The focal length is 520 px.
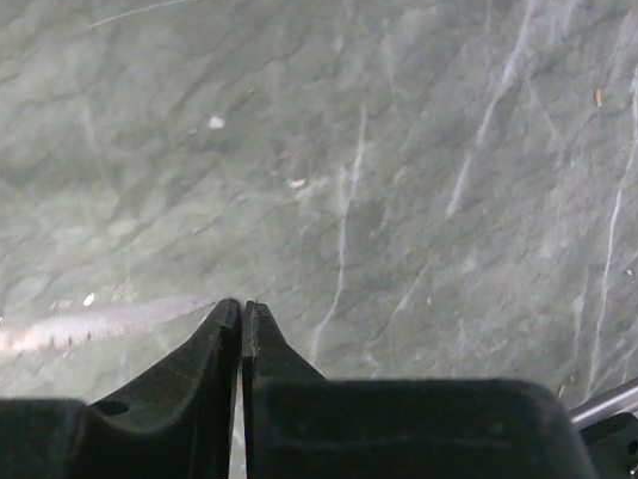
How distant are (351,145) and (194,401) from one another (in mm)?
129

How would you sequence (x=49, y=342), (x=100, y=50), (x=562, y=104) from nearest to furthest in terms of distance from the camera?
1. (x=100, y=50)
2. (x=49, y=342)
3. (x=562, y=104)

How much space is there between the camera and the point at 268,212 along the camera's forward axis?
18.7 centimetres

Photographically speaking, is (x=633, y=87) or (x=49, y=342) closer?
(x=49, y=342)

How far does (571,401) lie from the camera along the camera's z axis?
274mm

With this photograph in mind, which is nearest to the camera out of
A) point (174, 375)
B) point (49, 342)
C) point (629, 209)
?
point (174, 375)

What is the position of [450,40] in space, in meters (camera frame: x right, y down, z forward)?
(0.044, -0.068, 0.183)

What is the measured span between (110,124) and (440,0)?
116 millimetres

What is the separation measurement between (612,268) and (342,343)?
0.419 ft

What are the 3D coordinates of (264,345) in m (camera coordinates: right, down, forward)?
(-0.011, 0.022, 0.104)

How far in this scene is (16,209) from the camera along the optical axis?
0.16m

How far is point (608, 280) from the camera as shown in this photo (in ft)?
0.81

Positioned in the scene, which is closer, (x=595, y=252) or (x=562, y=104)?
(x=562, y=104)

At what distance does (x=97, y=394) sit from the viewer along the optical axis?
0.20 m

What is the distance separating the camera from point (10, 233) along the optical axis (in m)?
0.16

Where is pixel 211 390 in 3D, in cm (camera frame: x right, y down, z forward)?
(-1.9, 2.6, 8.8)

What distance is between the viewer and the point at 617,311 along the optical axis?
0.26 meters

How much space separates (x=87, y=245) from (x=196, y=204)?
40mm

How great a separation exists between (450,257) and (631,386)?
142mm

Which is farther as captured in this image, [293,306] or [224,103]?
[293,306]

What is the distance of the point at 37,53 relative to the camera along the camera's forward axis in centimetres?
14.6

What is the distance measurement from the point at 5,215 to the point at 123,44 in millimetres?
68

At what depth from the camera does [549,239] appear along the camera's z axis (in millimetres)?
229
